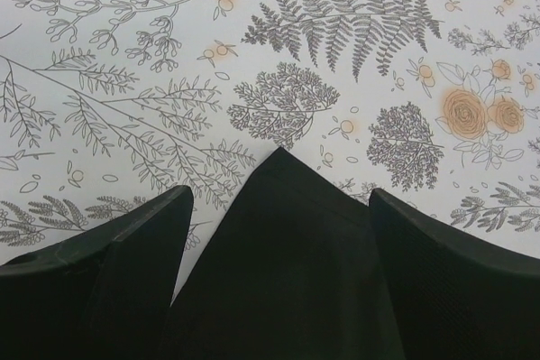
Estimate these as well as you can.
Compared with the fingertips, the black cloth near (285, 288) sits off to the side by 0.4 cm to the right.
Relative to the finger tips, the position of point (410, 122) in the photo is higher.
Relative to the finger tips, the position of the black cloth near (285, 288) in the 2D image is lower.
